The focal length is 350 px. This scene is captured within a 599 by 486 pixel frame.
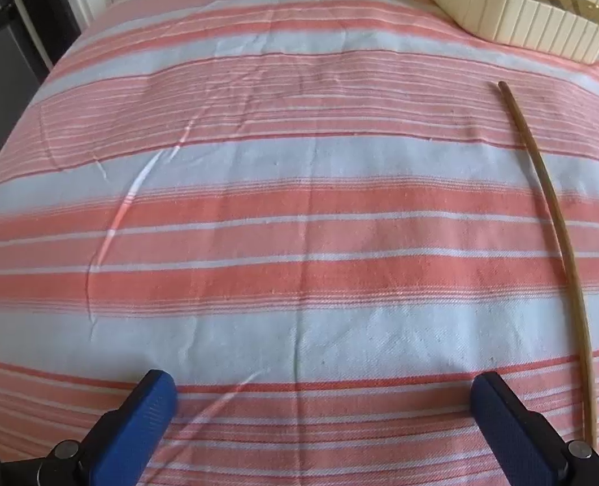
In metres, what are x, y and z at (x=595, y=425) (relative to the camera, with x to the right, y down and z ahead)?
(0.114, 0.068, 0.084)

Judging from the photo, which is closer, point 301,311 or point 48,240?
point 301,311

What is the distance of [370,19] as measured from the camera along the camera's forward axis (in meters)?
0.22

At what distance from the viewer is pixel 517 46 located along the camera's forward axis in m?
0.21

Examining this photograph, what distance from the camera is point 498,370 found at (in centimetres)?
10.1

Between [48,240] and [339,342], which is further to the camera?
[48,240]

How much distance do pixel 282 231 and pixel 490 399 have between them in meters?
0.09

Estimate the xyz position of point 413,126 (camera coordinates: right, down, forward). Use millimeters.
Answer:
(55, -58, 158)

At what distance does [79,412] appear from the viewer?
0.10m

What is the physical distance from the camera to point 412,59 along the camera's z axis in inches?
7.45

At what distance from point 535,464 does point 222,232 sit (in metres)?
0.13

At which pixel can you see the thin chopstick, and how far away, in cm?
(564,246), 12.3 cm

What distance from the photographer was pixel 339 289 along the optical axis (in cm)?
12.0

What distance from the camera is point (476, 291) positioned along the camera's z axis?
116 mm

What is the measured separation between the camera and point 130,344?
11.3 centimetres

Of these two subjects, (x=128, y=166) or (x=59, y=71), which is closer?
(x=128, y=166)

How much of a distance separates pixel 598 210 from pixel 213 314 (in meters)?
0.19

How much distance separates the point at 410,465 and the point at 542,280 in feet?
0.29
